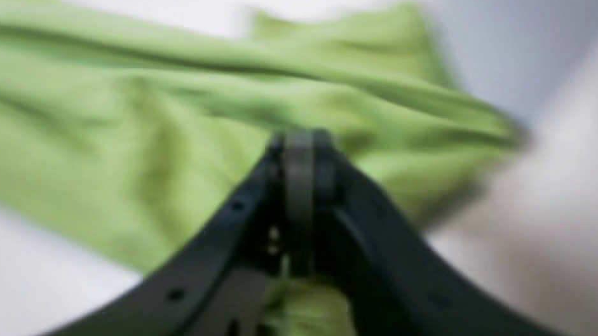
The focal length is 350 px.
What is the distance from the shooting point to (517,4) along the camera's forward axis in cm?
21.9

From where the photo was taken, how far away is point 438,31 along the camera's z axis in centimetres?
22.5

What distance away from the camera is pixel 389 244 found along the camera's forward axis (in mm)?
71

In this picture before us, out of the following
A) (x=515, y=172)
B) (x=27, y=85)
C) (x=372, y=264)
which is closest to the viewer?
(x=372, y=264)

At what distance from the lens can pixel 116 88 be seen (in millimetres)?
257

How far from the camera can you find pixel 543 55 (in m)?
0.21

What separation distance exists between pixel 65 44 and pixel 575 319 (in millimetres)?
386

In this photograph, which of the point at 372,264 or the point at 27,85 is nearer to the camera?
the point at 372,264

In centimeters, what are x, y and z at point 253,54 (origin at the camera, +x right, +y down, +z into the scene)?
(-3.1, -7.8, 24.3)

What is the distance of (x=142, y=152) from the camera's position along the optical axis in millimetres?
242

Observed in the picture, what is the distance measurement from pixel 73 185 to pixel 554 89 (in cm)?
32.1

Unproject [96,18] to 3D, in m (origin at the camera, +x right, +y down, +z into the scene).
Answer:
(-0.157, -0.116, 0.275)

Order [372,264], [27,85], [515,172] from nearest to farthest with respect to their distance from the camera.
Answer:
1. [372,264]
2. [515,172]
3. [27,85]

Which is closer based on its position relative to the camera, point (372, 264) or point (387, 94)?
point (372, 264)

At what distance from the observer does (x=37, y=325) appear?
233 millimetres

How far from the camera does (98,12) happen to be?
276 mm

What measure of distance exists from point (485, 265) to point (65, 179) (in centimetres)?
28.2

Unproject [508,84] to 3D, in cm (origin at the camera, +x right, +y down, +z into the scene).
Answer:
(12.8, -5.1, 21.0)

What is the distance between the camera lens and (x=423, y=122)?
21.1 cm

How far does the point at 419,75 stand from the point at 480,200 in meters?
0.09

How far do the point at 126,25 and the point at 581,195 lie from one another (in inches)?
12.70
